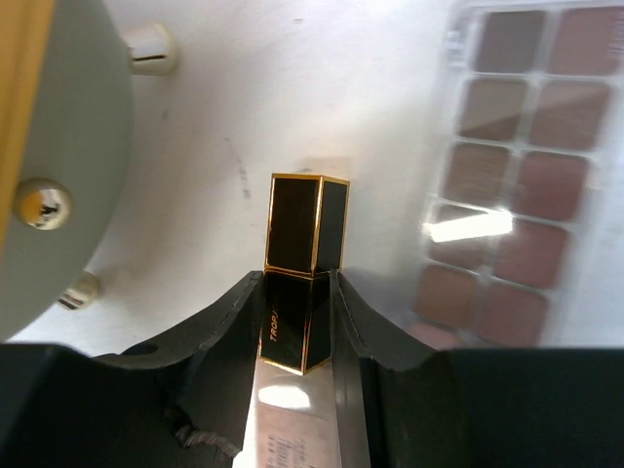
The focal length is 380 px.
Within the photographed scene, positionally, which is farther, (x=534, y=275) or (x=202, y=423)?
(x=534, y=275)

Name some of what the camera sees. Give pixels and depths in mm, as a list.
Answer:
- black-and-gold lipstick tube [305, 229]: 137 mm

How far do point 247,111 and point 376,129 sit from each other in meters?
0.067

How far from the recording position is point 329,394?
154 millimetres

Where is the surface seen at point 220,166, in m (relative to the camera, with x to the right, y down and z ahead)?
(-0.046, -0.037, 0.190)

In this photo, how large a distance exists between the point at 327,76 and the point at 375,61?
0.021 m

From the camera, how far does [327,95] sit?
158mm

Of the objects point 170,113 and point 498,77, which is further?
point 170,113

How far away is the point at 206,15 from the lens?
0.193 m

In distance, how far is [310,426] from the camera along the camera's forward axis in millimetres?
160

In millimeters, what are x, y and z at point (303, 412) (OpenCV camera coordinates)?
(-4, 73, 161)

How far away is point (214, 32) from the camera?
0.623ft

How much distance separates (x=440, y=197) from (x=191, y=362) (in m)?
0.102

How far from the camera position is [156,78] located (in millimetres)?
213

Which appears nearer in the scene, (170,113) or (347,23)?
(347,23)

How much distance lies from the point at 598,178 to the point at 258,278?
0.366ft

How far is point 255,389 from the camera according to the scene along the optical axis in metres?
0.179

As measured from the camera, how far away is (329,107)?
15.8 cm
